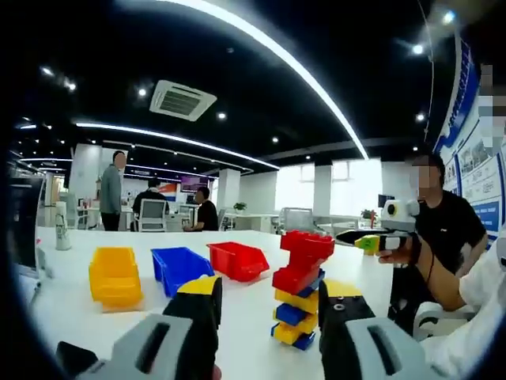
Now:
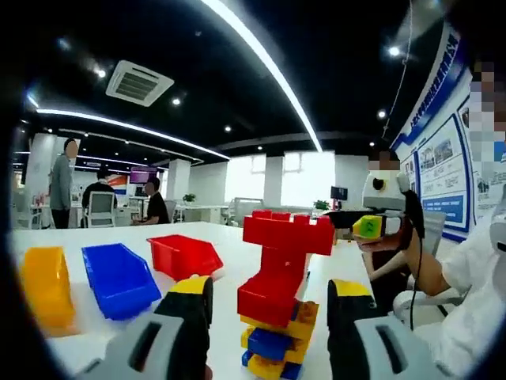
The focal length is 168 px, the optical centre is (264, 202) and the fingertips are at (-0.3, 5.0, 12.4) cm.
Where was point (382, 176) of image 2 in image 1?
[396, 204]
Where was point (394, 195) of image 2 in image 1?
[402, 220]
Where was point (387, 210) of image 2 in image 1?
[395, 230]
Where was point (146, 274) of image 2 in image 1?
[209, 272]
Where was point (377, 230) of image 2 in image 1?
[375, 246]
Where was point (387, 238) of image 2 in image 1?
[397, 253]
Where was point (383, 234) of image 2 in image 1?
[382, 249]
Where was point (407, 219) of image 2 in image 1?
[415, 237]
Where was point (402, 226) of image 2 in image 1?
[405, 243]
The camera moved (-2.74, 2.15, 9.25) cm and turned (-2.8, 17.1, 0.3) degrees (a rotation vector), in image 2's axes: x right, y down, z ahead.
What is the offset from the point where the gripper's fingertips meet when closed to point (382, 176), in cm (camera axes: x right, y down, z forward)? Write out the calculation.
Same point in image 1: (396, 204)
Lens distortion: too large to triangulate
Depth: about 22.5 cm
Right of the camera: about 19.4 cm
Down from the camera: about -4.3 cm
Offset = (right, down, depth) - fingertips = (19.4, -4.3, 22.5) - (-0.3, 5.0, 12.4) = (19.7, -9.3, 10.1) cm
Between the fingers? no
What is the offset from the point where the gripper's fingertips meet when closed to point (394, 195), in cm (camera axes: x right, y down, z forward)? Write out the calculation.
Same point in image 1: (402, 220)
Lens distortion: too large to triangulate
Depth: about 20.8 cm
Right of the camera: about 20.6 cm
Down from the camera: about -1.1 cm
Offset = (right, down, depth) - fingertips = (20.6, -1.1, 20.8) - (-0.3, 5.0, 12.4) = (20.9, -6.1, 8.4) cm
Between the fingers? no
